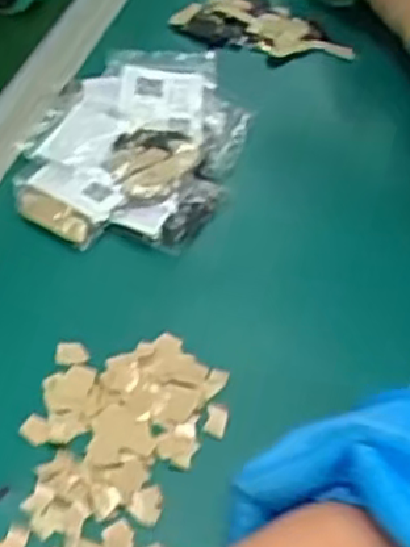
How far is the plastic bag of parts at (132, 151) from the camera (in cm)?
62.2
